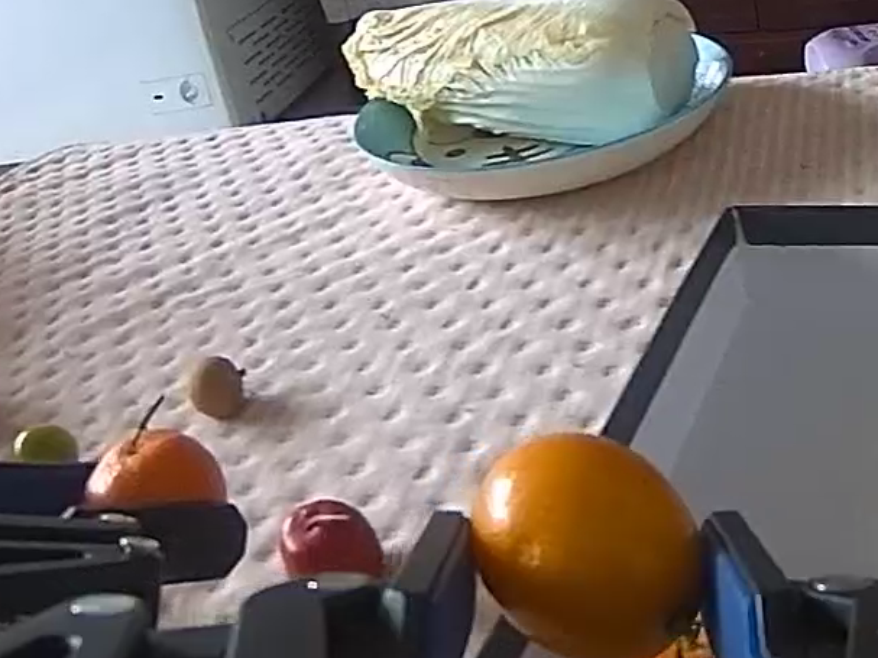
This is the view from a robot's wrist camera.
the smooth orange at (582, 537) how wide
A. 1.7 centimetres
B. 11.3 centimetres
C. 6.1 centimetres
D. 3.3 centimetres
D

